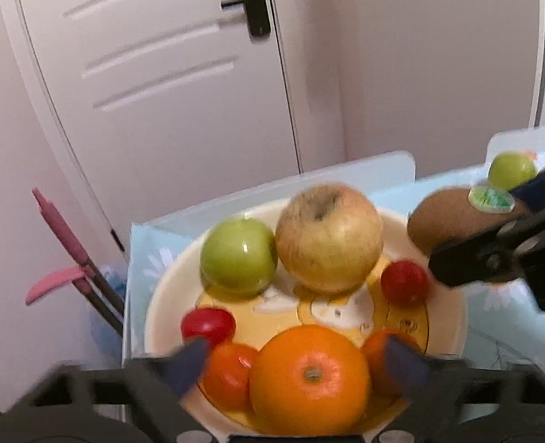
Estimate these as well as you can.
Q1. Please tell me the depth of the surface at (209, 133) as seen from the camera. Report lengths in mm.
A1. 1136 millimeters from the camera.

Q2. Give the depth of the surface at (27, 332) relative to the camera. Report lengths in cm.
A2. I'd estimate 62.2 centimeters.

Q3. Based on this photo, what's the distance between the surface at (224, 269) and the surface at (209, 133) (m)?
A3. Straight line: 0.991 meters.

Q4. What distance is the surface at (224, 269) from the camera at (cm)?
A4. That's 22.1 centimeters.

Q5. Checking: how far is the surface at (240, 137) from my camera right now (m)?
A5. The camera is 1.172 meters from the surface at (240, 137).

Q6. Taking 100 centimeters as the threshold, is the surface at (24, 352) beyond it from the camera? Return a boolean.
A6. False

